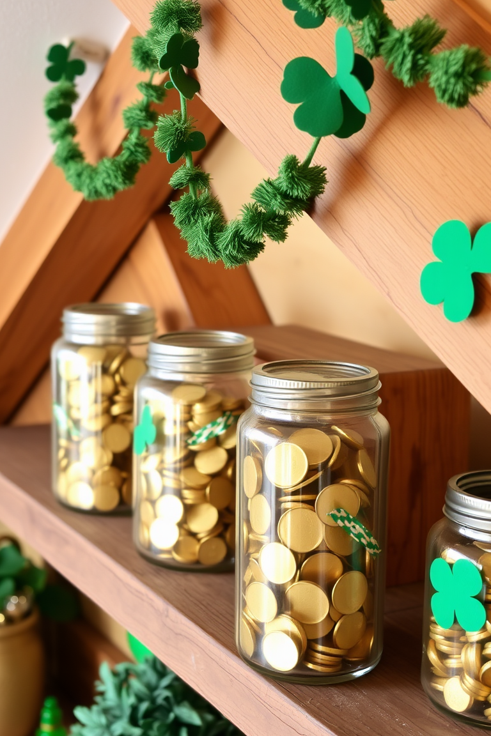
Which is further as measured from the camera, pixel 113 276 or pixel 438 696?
pixel 113 276

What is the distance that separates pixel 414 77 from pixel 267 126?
16cm

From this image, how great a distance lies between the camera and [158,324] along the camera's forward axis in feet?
4.42

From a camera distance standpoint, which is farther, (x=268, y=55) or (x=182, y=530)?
(x=182, y=530)

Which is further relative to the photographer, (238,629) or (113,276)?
(113,276)

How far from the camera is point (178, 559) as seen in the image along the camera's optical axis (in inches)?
36.1

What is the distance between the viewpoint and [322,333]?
44.8 inches

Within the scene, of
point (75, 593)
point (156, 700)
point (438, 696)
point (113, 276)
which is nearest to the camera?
point (438, 696)

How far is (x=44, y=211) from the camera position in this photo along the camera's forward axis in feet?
4.25

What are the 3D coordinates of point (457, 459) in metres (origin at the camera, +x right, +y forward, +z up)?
(0.21, 0.94, -0.09)

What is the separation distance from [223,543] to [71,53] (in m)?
0.67

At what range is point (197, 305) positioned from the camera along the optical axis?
128 centimetres

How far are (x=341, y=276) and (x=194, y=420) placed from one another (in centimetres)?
35

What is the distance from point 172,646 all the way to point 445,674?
27cm

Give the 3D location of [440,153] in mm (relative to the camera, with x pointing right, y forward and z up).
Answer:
(124, 594, 136)

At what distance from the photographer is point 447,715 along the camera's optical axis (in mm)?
670

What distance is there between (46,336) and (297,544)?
2.97 ft

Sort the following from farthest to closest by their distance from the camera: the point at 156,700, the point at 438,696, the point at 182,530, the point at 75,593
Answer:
the point at 75,593, the point at 156,700, the point at 182,530, the point at 438,696

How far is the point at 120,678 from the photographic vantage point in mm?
1250

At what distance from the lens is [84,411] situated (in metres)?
1.10

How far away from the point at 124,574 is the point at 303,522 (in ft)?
0.99

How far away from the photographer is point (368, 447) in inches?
28.4

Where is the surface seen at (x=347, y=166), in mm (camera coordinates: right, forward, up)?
(71, 653, 141)
